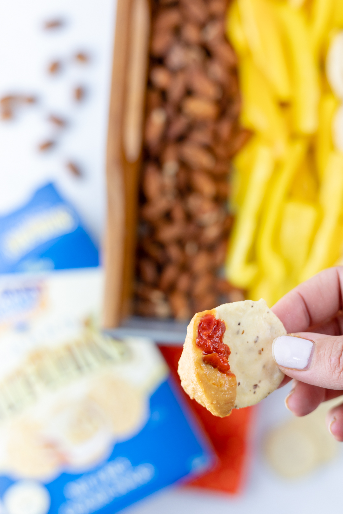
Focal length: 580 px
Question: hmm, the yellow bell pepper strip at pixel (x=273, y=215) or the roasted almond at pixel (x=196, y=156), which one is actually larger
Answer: my pick is the yellow bell pepper strip

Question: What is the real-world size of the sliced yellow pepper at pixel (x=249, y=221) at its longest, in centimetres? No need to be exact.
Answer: I make the sliced yellow pepper at pixel (x=249, y=221) about 9 cm.

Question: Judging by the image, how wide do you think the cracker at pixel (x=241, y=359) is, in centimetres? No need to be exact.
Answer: About 5 cm.

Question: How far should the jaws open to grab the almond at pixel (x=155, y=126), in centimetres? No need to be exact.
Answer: roughly 1 cm

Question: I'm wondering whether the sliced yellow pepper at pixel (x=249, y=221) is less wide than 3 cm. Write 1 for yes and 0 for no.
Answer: 1

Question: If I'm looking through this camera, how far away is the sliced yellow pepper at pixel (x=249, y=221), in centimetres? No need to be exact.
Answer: Roughly 37 cm from the viewpoint.

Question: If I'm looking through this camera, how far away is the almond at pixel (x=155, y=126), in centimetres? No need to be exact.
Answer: Roughly 36 cm.

